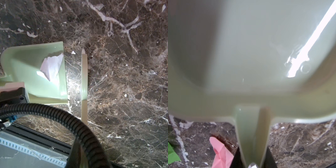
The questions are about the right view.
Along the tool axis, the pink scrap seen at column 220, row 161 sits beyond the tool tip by 2 cm.
